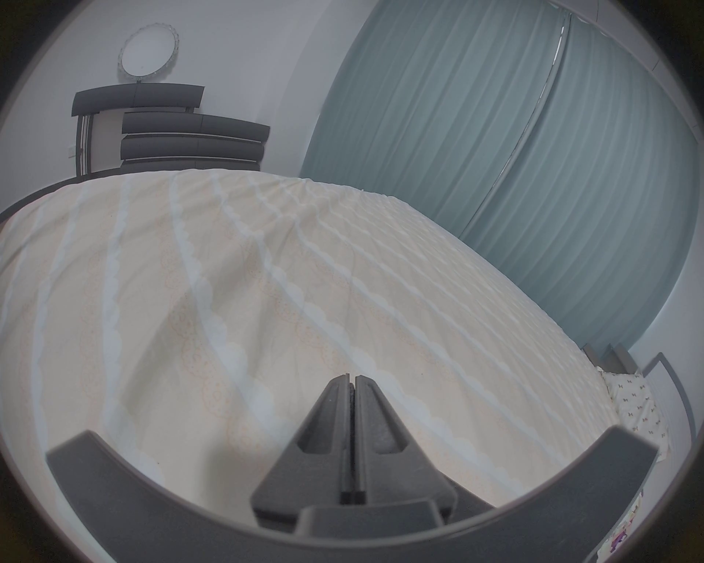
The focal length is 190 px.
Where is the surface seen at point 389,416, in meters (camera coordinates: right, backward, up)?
(0.014, -0.062, -0.051)

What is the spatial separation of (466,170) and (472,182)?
0.293ft

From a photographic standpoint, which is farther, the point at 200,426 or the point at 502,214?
the point at 502,214

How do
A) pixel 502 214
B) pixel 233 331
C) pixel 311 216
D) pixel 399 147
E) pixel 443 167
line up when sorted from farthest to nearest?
pixel 399 147
pixel 443 167
pixel 502 214
pixel 311 216
pixel 233 331

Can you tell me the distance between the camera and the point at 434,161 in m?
1.132

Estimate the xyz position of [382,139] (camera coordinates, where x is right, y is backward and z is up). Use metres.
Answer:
(0.252, -1.291, 1.130)

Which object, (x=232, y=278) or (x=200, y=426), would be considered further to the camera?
(x=232, y=278)

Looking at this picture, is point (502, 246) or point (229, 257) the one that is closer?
point (229, 257)

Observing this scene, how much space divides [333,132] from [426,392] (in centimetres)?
205.0

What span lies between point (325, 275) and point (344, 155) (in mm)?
1745

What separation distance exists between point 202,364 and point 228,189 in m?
0.290

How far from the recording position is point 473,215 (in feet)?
3.540

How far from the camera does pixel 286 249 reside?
212mm

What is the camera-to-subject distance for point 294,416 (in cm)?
9.3

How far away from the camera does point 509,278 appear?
1038mm

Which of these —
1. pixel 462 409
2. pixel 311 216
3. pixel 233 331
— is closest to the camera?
pixel 233 331

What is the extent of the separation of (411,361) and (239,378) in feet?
0.449

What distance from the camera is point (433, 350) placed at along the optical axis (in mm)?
182

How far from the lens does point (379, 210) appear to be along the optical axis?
1.899 feet

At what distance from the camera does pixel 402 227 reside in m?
0.519

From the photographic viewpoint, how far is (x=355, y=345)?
151mm

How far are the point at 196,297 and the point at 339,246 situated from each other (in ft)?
0.647

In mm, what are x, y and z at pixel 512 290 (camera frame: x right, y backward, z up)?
(633, -608, -37)
